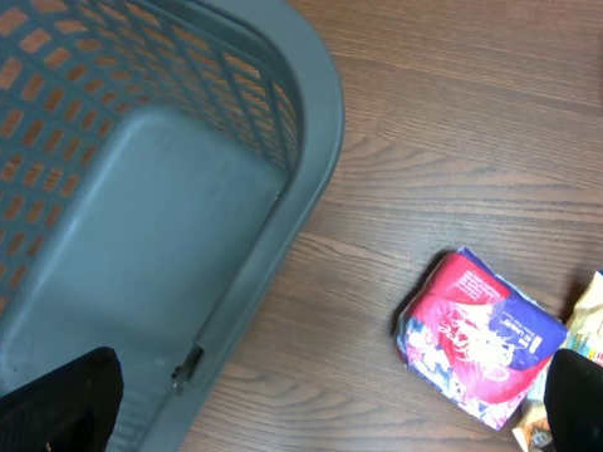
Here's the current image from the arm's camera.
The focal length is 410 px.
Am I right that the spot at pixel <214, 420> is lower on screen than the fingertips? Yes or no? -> Yes.
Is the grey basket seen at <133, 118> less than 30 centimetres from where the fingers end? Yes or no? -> No.
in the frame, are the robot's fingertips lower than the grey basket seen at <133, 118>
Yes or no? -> Yes.
